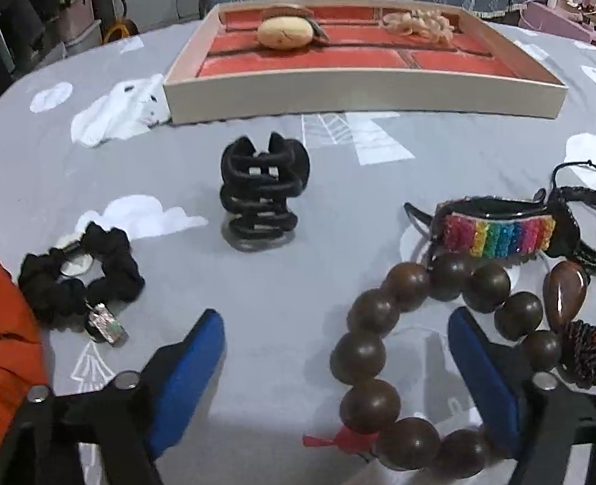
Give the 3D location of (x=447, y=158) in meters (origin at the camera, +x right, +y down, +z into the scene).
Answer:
(0.094, -0.053, 0.198)

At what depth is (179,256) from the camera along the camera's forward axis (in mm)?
161

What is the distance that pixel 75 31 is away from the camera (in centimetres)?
182.9

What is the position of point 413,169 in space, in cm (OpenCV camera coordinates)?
(6.9, -4.3, 19.3)

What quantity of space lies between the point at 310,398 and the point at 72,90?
0.372m

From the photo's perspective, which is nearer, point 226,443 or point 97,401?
point 97,401

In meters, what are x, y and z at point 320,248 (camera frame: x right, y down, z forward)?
(0.011, 0.003, 0.162)

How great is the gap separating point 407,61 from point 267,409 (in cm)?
31.6

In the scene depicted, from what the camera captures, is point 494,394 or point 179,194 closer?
point 494,394

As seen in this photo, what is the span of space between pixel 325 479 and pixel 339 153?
0.570 ft

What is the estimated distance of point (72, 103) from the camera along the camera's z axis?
26.9 centimetres

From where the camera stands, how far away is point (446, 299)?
139mm

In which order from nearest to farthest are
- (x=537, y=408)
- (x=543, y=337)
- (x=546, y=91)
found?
1. (x=537, y=408)
2. (x=543, y=337)
3. (x=546, y=91)

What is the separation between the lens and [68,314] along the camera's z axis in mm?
127

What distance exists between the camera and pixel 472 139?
8.27 inches

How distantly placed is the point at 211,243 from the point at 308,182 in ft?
0.210

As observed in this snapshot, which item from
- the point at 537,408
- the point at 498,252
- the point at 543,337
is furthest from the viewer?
the point at 498,252

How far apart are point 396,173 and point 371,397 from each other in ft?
0.430

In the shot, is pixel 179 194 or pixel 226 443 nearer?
pixel 226 443

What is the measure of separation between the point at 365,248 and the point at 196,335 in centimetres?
9.2

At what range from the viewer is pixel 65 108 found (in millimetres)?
263

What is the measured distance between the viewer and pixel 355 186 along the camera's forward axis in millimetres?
186

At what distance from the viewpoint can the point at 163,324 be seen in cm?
13.9
